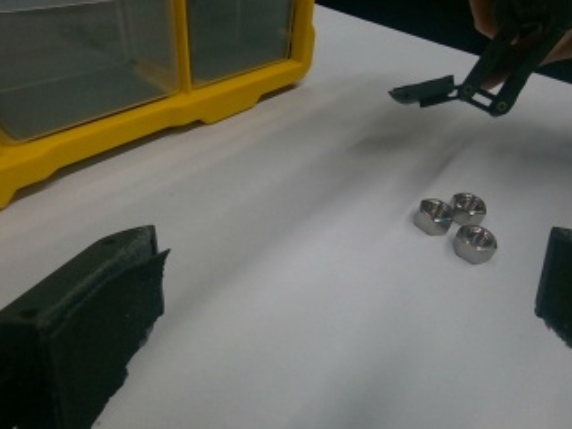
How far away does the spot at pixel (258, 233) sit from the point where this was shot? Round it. Estimated at 22 cm.
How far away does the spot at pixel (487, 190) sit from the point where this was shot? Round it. Estimated at 28 cm.
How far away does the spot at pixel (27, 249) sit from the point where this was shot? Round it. Estimated at 20 cm.
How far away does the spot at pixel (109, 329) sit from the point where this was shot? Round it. Estimated at 7 cm.
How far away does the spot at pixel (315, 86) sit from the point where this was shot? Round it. Estimated at 38 cm.
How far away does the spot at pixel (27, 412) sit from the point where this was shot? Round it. Estimated at 6 cm.
